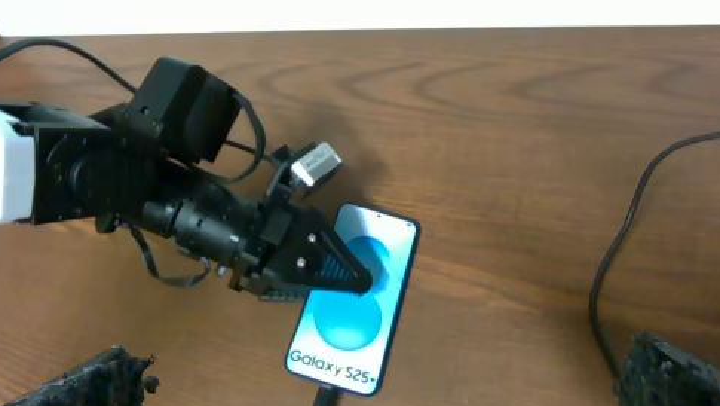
- What is the Euclidean distance between the surface at (627, 87) and the surface at (591, 0)? Report lengths in millimeters. Format: JSON
- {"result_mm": 108}
- What distance separates the surface at (89, 200) from the surface at (658, 249)? Report lengths in millimeters. Format: JSON
- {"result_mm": 416}
- What depth does the camera see the surface at (440, 140) at? Report lengths in millimeters. Format: JSON
- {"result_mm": 502}
